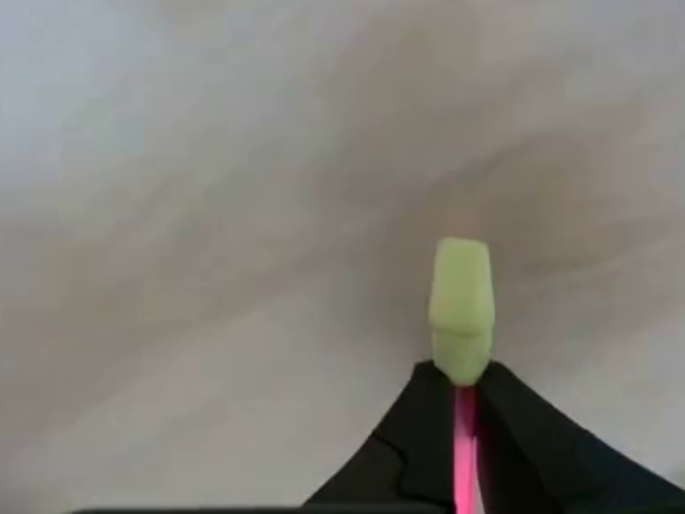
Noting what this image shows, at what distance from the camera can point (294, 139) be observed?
0.103 meters

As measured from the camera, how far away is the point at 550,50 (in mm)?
92

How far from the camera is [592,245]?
101 millimetres

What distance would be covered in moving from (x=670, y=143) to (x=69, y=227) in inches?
4.40

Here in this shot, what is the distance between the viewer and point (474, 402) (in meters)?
0.091

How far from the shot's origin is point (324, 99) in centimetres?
10.0

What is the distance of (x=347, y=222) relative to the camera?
0.107 metres

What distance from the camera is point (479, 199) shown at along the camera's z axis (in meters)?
0.102

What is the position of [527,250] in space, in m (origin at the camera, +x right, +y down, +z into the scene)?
(0.034, -0.001, 0.103)

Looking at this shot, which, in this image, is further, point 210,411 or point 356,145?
point 210,411

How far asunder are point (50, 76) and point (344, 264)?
6.1 centimetres

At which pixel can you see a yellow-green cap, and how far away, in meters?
(462, 301), 0.092 meters

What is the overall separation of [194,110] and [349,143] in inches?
1.10

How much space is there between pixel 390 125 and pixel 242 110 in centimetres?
2.6

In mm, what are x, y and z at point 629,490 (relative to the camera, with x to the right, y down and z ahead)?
(31, 25, 57)

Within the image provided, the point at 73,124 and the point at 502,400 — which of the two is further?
the point at 73,124

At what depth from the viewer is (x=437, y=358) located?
0.315ft

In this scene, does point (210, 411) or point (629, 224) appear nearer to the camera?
point (629, 224)
